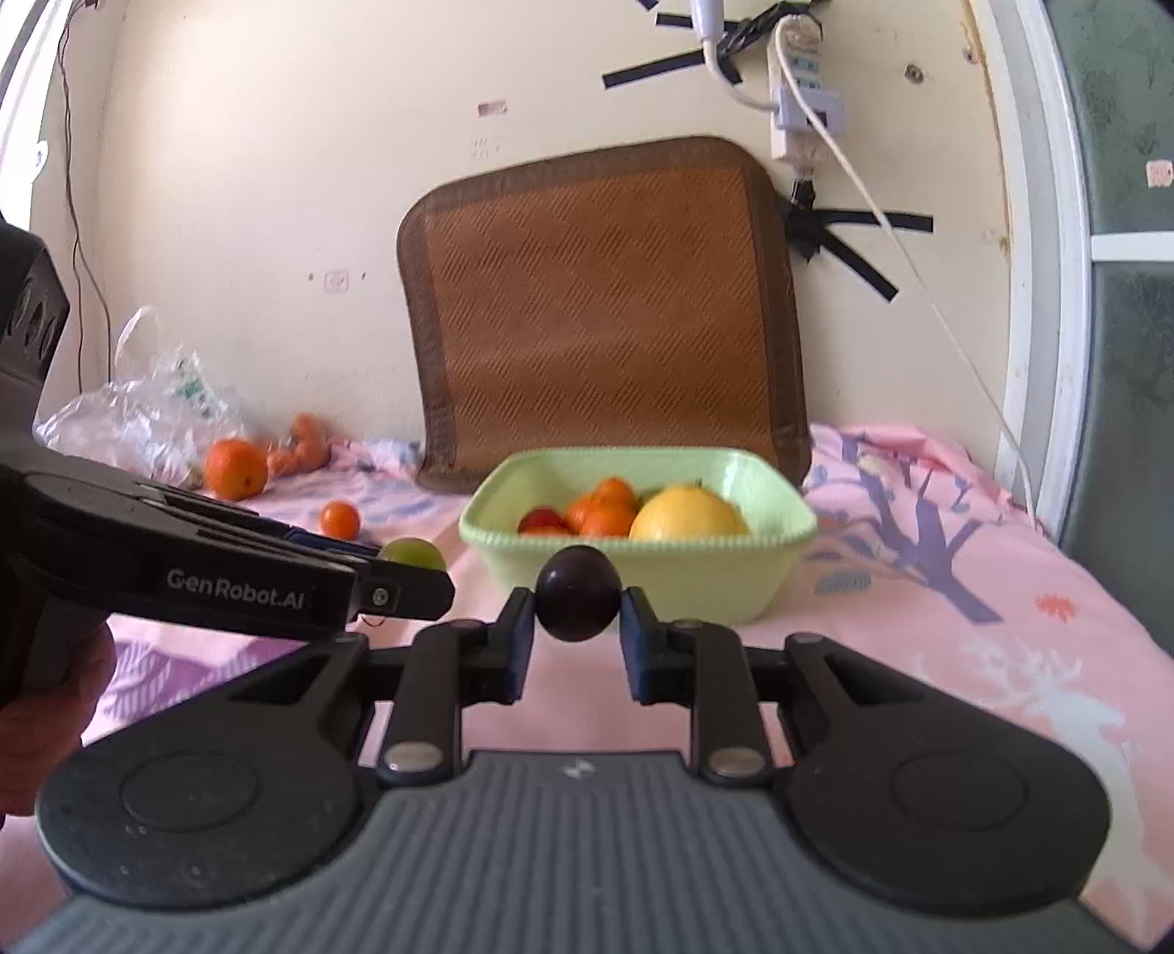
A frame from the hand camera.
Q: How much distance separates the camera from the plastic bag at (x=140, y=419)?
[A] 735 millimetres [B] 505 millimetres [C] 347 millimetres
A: B
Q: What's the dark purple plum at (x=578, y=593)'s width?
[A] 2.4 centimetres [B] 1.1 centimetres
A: A
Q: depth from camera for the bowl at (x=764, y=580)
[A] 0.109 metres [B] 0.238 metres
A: B
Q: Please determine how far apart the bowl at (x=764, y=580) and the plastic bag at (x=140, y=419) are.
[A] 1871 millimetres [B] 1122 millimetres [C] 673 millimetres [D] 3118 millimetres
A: C
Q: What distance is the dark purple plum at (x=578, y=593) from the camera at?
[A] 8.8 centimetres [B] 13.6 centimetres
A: B
